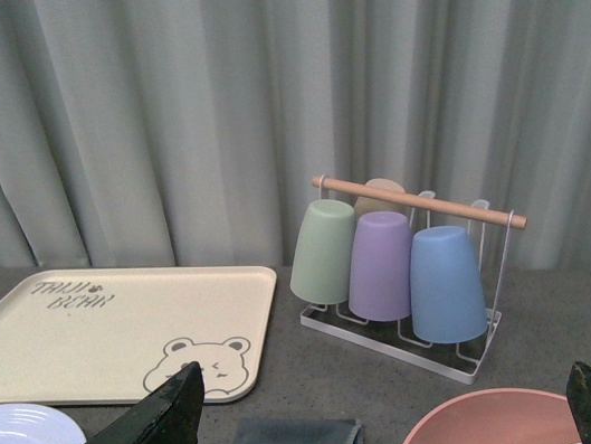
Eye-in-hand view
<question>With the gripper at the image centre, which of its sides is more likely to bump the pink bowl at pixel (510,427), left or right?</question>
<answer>right</answer>
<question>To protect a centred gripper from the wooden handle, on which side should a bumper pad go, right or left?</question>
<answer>right</answer>
